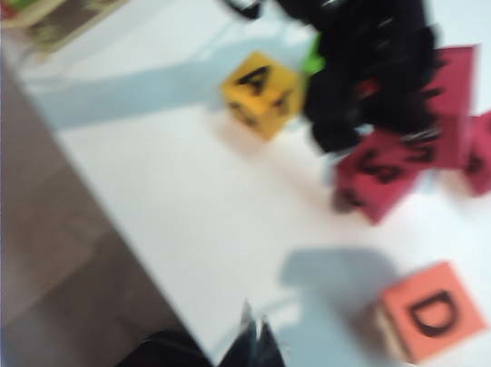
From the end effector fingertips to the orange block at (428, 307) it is 21 cm.
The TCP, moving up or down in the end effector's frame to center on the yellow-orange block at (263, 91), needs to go 4 cm down.
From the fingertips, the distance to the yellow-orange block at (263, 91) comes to 28 cm.
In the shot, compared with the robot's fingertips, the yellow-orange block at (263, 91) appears higher.
